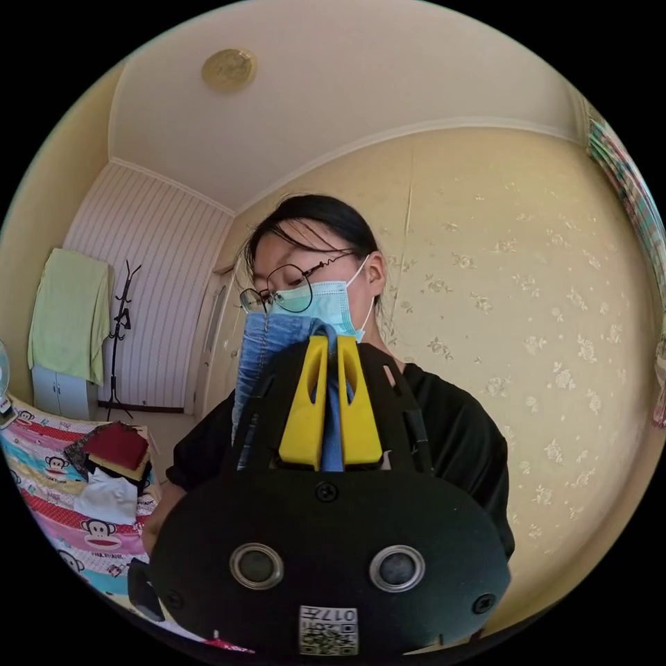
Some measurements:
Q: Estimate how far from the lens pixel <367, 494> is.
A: 1.8 in
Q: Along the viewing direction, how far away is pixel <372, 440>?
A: 2.6 in
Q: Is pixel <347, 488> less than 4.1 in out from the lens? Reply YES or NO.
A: YES
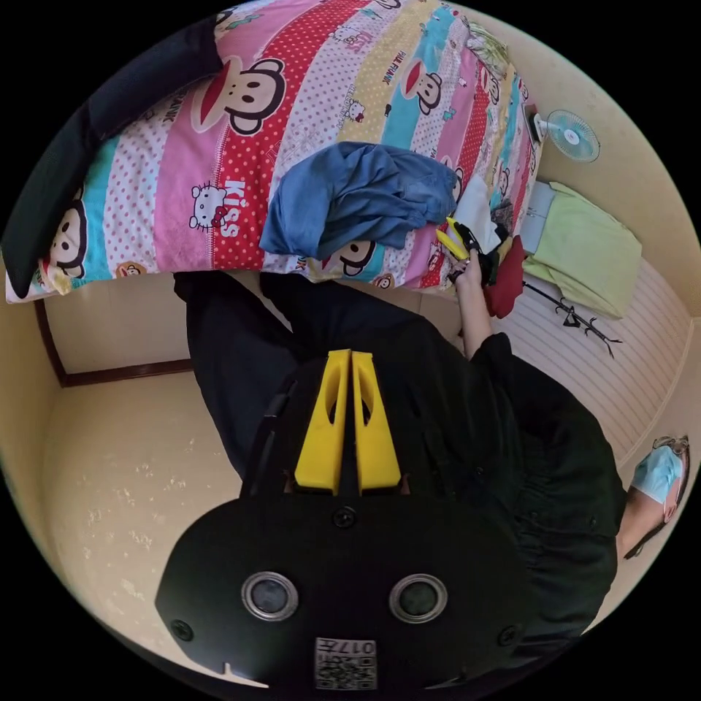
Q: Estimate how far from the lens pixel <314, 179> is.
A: 9.3 in
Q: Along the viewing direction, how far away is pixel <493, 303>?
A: 26.3 in
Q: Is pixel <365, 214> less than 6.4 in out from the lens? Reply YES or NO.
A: NO
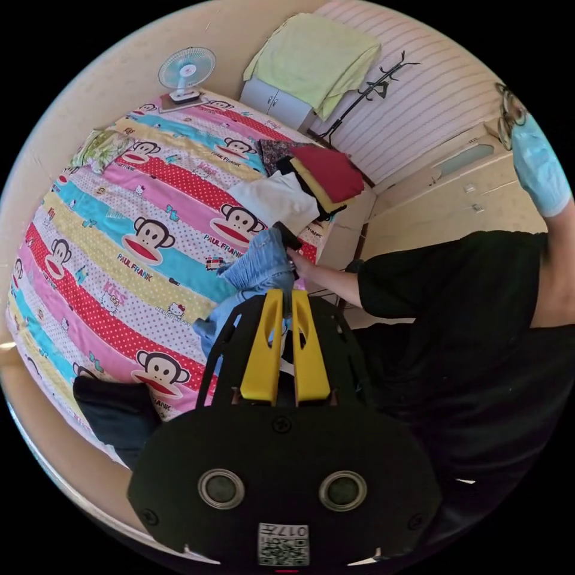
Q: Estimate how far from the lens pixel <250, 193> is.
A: 21.2 in
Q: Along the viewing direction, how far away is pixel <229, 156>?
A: 22.3 in
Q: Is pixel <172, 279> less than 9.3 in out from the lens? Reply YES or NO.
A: NO
